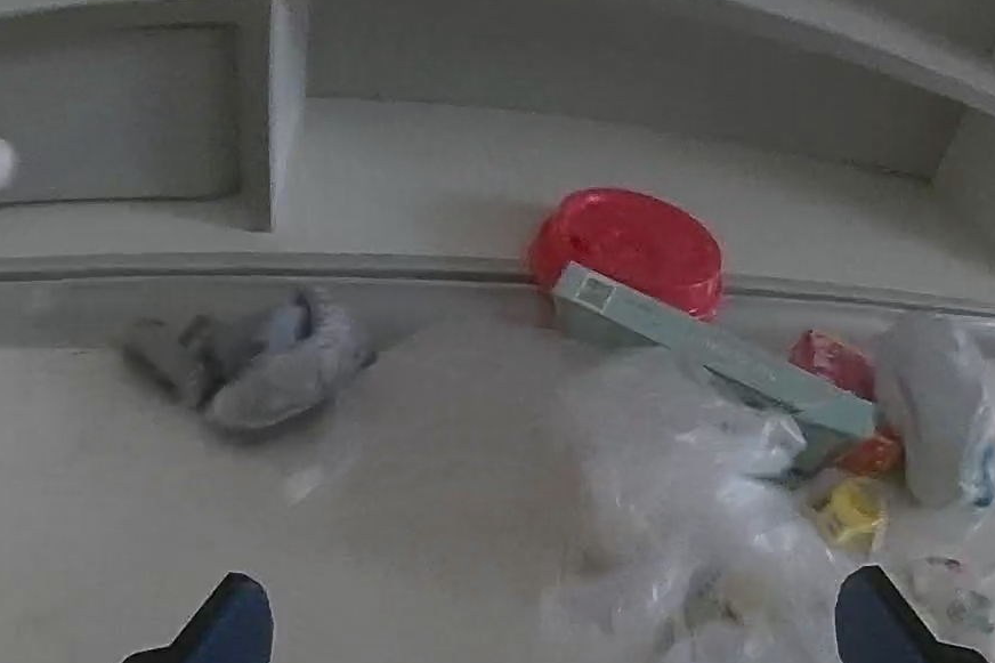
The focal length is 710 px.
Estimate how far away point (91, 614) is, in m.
0.18
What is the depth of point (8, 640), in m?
0.16
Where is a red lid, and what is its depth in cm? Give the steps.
Location: (634, 239)
Edges: (537, 232), (721, 264)
Apparent size = √((721 - 537)² + (264 - 232)²) = 187 px
Real size ≈ 8.9 cm
Distance = focal length · real size / apparent size = 710 · 8.9 / 187 = 33.8 cm
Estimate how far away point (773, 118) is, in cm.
44.9
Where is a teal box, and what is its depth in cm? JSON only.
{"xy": [597, 312], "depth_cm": 29.7}
